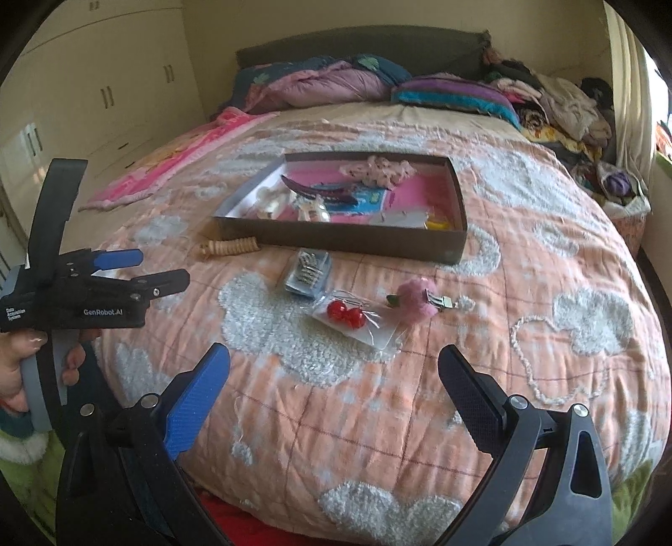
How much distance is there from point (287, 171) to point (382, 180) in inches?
8.14

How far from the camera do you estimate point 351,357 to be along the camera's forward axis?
195 millimetres

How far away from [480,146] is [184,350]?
0.726 metres

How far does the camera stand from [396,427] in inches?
5.97

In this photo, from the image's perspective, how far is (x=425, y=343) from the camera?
0.193m

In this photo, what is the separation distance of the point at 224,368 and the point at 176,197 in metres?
0.524

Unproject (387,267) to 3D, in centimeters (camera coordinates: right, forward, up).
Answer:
(5.3, 25.1, 0.7)

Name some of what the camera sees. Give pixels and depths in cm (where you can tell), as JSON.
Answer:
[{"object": "pink pompom clip", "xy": [416, 300], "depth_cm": 18.2}, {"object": "shallow dark box", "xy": [349, 244], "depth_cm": 26.6}, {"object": "beige coil hair tie", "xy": [229, 248]}]

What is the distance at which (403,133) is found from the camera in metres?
0.603

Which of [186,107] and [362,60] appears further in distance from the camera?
[186,107]

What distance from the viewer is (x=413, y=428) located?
0.149m

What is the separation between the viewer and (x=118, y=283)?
12.2cm

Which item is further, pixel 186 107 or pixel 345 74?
pixel 186 107

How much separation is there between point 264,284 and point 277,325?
0.053 metres

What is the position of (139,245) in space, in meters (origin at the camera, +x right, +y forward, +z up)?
(-0.334, 0.350, 0.052)

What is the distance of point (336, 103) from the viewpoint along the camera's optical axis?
1158 mm

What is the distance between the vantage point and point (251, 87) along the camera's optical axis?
108.9 centimetres

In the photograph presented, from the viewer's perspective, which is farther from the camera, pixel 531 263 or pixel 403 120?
pixel 403 120
